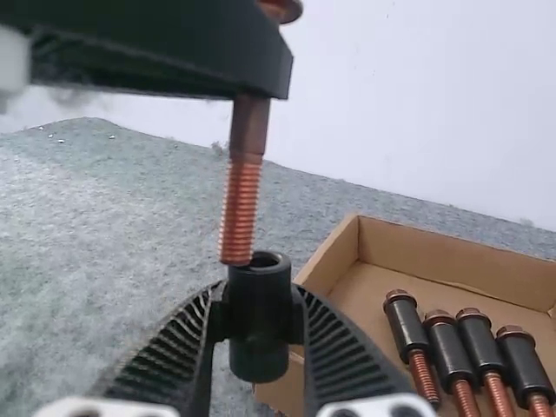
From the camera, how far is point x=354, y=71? 16.9 in
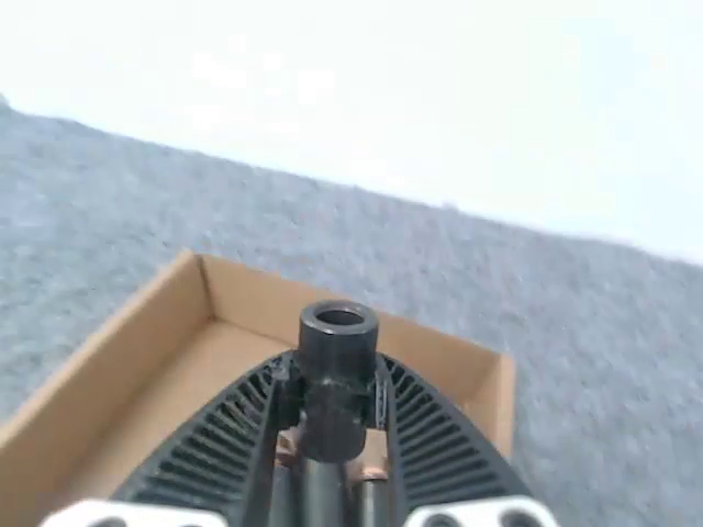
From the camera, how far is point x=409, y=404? 4.0 in
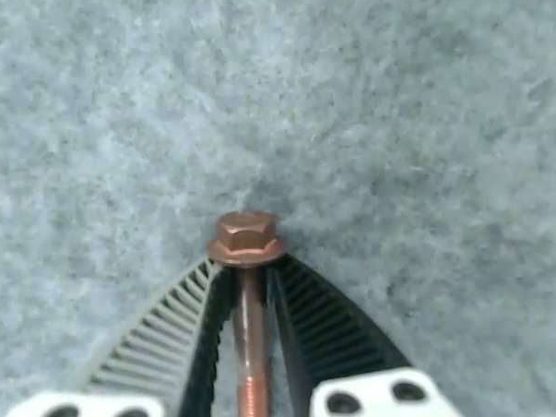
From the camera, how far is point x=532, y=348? 5.3 in
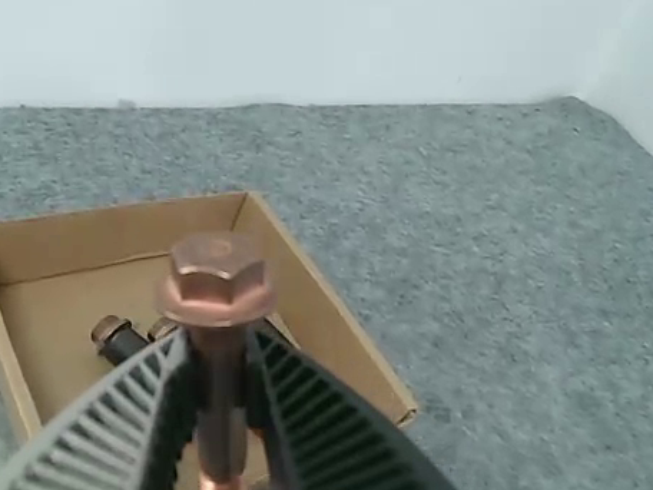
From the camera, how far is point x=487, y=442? 13.3 in
